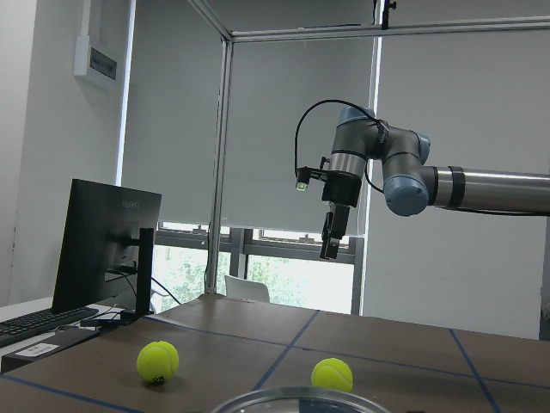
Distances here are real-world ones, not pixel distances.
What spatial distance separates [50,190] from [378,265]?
1941 mm

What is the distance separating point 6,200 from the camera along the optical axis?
6.844 ft

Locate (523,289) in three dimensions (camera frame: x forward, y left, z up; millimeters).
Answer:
(2149, -1344, -439)

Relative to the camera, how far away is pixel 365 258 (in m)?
2.358

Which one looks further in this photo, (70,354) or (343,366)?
(70,354)

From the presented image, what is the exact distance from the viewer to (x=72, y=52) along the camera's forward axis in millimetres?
2374

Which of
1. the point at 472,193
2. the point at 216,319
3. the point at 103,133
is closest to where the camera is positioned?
the point at 472,193

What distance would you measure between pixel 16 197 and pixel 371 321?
1.902 meters

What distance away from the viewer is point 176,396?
0.630 metres

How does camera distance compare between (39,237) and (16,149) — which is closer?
(16,149)

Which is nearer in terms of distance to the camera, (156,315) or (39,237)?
(156,315)

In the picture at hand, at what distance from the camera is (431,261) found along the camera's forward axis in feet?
7.427

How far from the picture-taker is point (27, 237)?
2.151 m

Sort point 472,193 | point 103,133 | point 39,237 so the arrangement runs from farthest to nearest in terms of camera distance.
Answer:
1. point 103,133
2. point 39,237
3. point 472,193

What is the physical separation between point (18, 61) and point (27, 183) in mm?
648

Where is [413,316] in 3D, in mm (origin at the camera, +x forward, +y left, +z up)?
(2272, -790, -615)

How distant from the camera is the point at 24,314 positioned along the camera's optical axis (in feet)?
4.283

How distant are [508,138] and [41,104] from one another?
2.580 m

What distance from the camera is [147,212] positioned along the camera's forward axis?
1.327 m

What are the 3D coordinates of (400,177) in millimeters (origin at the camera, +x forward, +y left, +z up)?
(741, -234, 57)

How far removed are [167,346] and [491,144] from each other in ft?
7.066

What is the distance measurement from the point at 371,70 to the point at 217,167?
1449 mm

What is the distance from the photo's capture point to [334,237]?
0.753 metres
